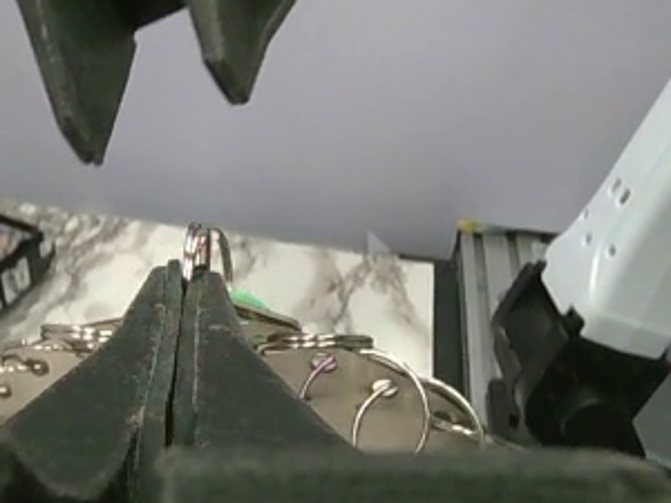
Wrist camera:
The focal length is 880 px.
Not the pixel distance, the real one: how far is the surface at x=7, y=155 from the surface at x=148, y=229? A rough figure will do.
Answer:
About 173 millimeters
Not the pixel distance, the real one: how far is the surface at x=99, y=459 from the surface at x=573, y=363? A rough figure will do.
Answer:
About 408 millimeters
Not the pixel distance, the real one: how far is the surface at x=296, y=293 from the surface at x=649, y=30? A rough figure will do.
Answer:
About 341 millimeters
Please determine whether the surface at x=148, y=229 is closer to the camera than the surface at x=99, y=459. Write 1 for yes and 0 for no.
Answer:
0
